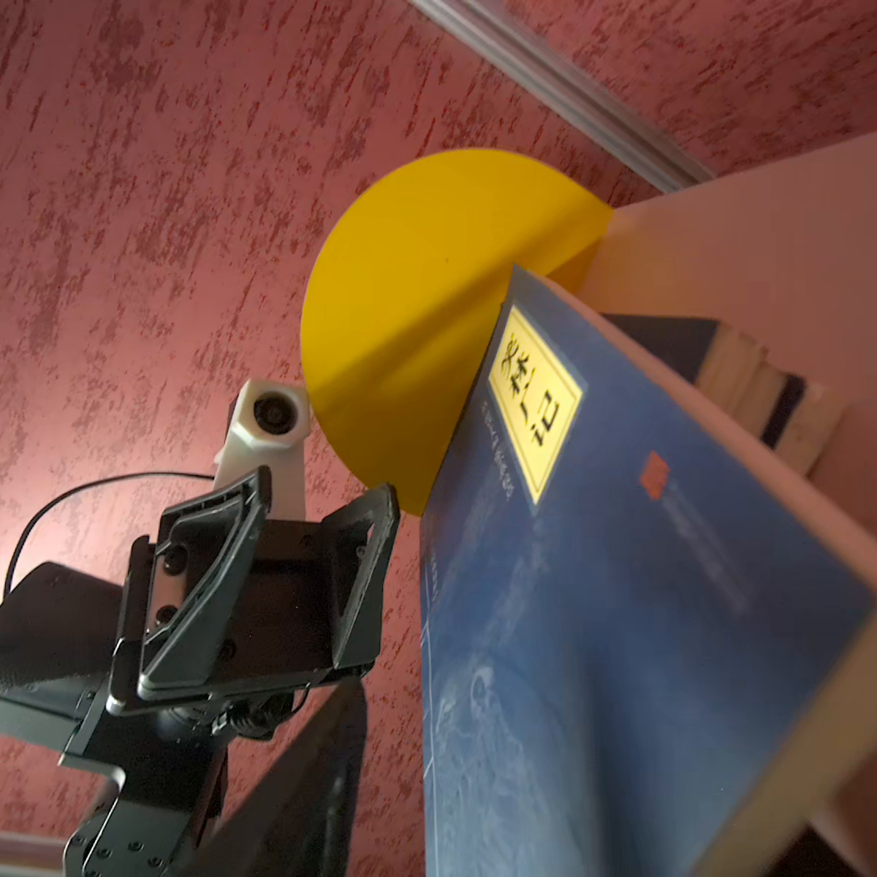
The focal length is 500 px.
forward gripper travel left to the yellow label at [530, 378] (mm): 114
the yellow label at [530, 378] left or right of hand: right
the yellow label at [530, 378] vertical misalignment, end effector frame (mm; count up as positive): 18
